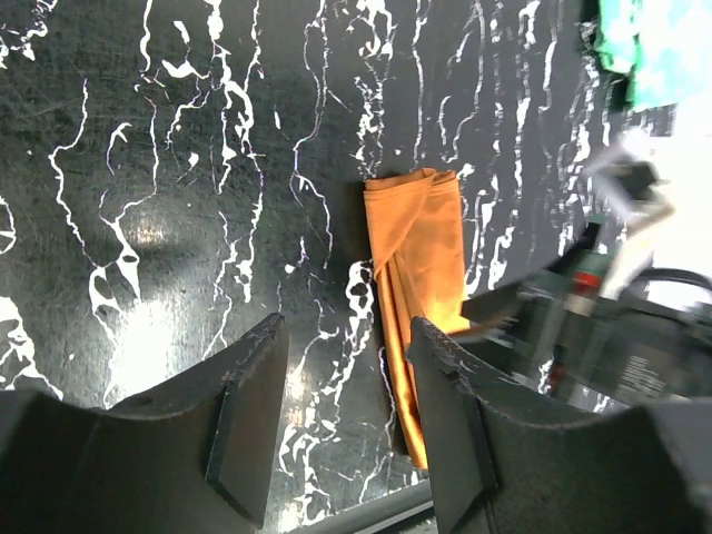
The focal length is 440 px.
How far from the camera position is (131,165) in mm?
228

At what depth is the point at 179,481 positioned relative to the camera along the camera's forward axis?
6.0cm

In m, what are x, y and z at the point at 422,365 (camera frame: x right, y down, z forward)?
(0.019, 0.028, 0.130)

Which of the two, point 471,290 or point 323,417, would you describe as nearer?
point 323,417

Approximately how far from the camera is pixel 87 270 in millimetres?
222

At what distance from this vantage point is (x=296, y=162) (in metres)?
0.28

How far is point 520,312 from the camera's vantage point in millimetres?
204

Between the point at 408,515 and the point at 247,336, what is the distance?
35.7 cm

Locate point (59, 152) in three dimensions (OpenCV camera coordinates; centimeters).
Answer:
(-14.5, -5.8, 20.9)

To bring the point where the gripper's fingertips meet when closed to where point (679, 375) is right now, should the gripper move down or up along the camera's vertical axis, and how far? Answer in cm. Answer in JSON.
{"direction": "down", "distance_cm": 2.9}

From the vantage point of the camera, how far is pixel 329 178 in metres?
0.30

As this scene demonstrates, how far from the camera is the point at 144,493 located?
0.06 meters

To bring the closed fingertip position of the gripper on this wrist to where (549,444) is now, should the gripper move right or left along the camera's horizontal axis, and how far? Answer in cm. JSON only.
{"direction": "right", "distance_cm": 2.2}

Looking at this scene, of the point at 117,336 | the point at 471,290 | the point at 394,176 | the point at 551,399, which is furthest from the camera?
the point at 471,290

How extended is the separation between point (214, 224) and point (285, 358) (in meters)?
0.14

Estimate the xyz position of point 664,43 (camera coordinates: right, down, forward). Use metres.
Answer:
(0.379, -0.280, 0.530)

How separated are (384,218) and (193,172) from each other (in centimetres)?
13.3

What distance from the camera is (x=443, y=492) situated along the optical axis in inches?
3.84

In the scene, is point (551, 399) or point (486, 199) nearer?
point (551, 399)

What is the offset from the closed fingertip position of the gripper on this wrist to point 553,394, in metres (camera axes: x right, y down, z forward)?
(0.106, 0.046, 0.079)

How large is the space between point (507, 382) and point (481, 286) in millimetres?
336

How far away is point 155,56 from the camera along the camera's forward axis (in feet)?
0.75

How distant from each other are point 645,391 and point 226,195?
246 mm

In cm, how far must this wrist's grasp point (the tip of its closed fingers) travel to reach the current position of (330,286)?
16.5

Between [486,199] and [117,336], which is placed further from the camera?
[486,199]

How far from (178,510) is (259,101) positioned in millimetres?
246

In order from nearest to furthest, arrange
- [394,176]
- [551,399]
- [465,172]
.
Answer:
[551,399] < [394,176] < [465,172]
